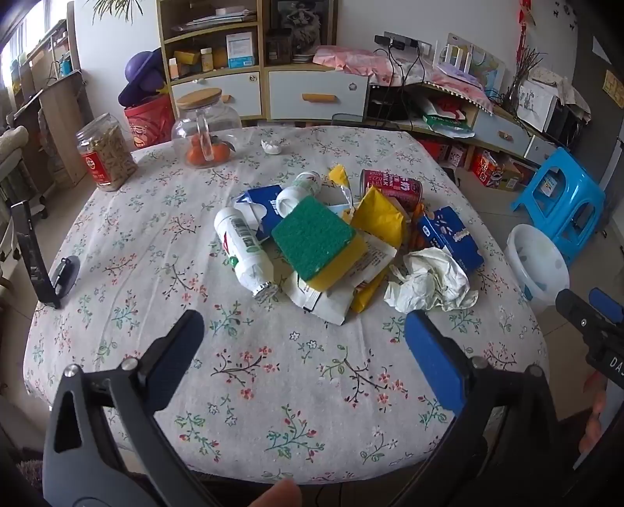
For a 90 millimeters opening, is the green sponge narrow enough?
yes
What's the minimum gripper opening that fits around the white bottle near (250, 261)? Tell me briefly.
Looks like 36 millimeters.
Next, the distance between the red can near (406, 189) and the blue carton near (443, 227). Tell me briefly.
Somewhere around 73 millimeters.
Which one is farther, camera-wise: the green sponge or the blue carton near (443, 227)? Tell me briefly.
The blue carton, by depth.
